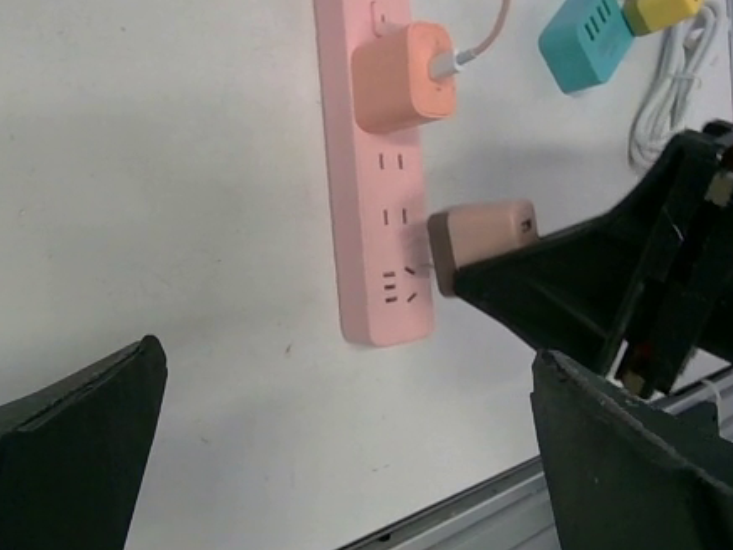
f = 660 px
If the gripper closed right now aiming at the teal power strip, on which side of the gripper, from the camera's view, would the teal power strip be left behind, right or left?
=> right
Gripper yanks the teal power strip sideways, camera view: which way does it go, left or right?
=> left
